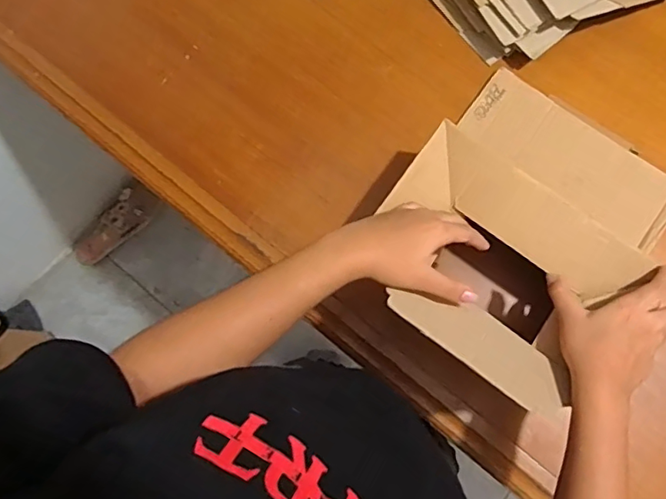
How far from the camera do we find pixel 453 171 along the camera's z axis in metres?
0.524

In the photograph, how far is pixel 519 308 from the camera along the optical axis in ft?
1.904

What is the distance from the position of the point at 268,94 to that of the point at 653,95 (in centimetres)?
48.9

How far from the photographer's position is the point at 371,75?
657mm

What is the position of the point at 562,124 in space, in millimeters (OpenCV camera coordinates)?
(278, -152, 612)

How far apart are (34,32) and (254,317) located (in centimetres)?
54.1

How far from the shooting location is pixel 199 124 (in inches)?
25.75

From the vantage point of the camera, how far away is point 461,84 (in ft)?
2.080

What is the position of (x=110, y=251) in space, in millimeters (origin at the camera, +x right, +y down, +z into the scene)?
(-556, 2, 1411)

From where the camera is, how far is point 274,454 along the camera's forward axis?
0.232 m

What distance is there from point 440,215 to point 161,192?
1.117ft

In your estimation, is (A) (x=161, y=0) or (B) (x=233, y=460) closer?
(B) (x=233, y=460)

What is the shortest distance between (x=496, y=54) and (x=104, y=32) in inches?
19.58

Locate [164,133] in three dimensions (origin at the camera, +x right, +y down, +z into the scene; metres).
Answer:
(-0.200, -0.140, 0.652)

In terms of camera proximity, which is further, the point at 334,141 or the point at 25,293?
the point at 25,293

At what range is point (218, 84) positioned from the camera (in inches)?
26.27

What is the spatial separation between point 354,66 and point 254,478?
0.550 metres

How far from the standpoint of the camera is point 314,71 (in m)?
0.666

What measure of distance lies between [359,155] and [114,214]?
0.937 meters

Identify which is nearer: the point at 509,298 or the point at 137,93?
the point at 509,298

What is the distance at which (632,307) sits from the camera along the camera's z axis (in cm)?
44.7

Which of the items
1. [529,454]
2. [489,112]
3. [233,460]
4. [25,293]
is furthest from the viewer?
[25,293]

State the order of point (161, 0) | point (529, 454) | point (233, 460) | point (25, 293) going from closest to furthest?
point (233, 460), point (529, 454), point (161, 0), point (25, 293)
